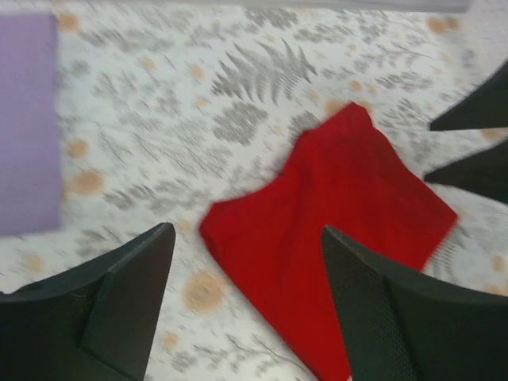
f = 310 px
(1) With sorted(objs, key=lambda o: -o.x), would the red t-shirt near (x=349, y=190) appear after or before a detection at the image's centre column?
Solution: before
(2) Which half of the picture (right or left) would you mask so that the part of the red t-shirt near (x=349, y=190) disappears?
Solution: right
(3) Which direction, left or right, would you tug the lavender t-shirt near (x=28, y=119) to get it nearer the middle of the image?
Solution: right
